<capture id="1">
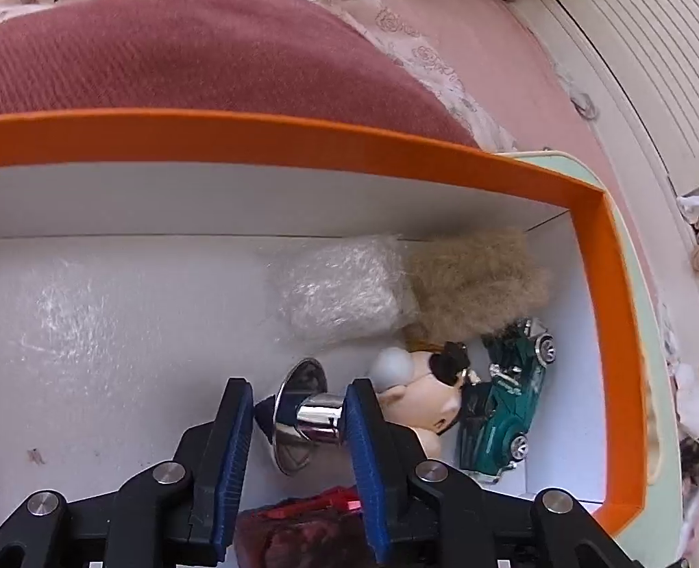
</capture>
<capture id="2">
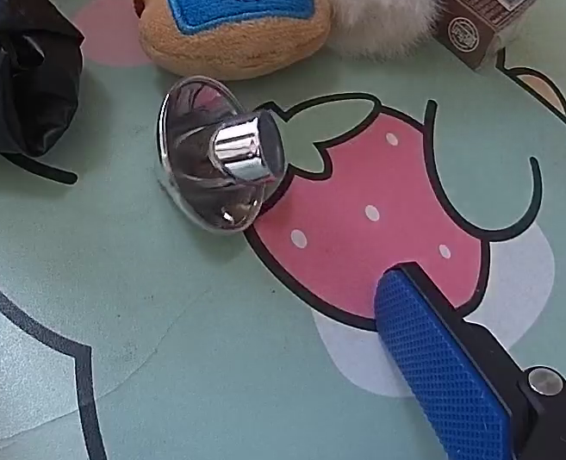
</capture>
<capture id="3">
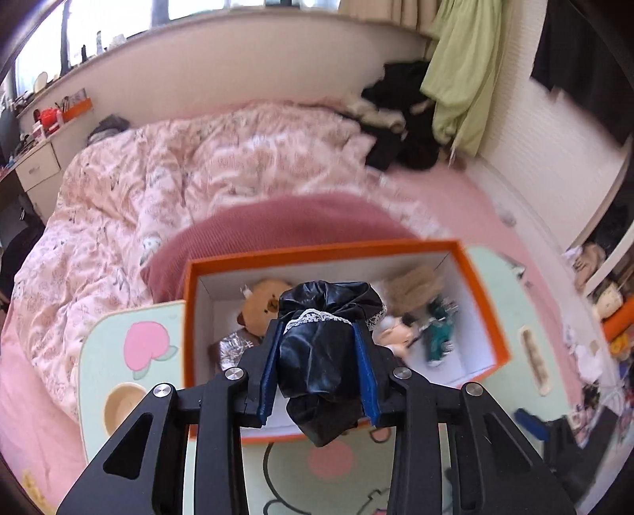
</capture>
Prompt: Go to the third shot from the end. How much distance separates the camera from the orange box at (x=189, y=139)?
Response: 3 inches.

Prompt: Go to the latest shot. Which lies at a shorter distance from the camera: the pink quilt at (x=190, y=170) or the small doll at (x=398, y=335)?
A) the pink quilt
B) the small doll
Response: B) the small doll

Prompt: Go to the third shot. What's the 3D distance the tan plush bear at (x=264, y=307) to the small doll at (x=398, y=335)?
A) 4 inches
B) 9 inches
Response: A) 4 inches

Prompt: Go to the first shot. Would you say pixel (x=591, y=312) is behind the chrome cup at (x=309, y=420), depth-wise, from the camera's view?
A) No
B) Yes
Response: B) Yes

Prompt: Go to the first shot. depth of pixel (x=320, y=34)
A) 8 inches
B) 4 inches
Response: A) 8 inches

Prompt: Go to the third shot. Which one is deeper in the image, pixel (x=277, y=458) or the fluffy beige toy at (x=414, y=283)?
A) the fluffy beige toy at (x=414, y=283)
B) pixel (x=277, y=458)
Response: A) the fluffy beige toy at (x=414, y=283)

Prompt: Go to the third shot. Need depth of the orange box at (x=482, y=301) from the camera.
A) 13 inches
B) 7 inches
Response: B) 7 inches

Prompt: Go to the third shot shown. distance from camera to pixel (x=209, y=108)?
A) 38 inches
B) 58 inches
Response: A) 38 inches

